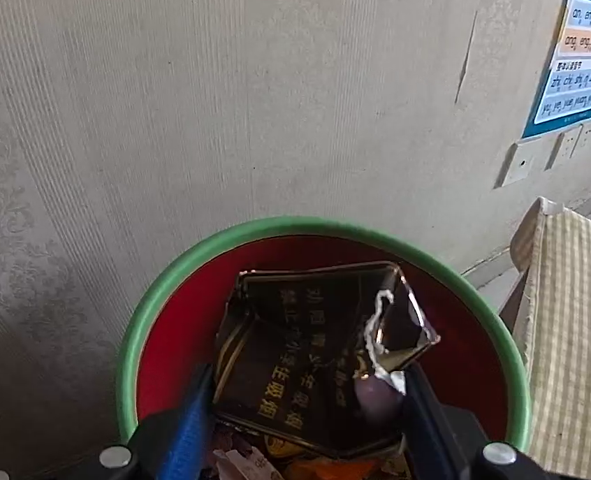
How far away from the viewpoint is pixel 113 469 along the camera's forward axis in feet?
0.23

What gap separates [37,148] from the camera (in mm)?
256

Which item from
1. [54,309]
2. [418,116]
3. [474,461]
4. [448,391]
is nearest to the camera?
[474,461]

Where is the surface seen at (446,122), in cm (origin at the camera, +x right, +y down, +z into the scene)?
(17.5, -14.0, 47.2)

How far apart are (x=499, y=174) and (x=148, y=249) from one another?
1.748 ft

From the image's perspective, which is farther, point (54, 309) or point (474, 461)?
point (54, 309)

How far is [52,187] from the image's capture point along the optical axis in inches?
11.06

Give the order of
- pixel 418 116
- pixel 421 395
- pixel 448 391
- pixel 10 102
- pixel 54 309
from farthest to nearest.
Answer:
pixel 418 116 → pixel 54 309 → pixel 448 391 → pixel 10 102 → pixel 421 395

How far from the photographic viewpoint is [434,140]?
1.586 ft

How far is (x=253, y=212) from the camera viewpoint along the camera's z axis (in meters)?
0.41

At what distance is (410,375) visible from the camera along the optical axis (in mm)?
102

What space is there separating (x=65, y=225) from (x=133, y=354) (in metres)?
0.14

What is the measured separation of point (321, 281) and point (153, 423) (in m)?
0.06

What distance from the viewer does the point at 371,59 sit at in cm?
36.0

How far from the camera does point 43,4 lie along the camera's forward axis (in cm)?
19.8

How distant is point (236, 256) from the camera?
0.30 metres

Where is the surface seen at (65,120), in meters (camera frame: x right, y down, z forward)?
(-0.157, -0.083, 0.256)

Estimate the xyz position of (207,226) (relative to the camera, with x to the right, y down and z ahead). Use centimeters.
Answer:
(-8.1, -1.3, 39.0)

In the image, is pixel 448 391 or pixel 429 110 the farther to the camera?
pixel 429 110

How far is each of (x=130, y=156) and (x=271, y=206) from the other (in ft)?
0.51

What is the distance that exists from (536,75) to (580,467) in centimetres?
51.1

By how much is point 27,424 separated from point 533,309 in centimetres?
55.6

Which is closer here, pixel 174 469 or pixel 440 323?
pixel 174 469
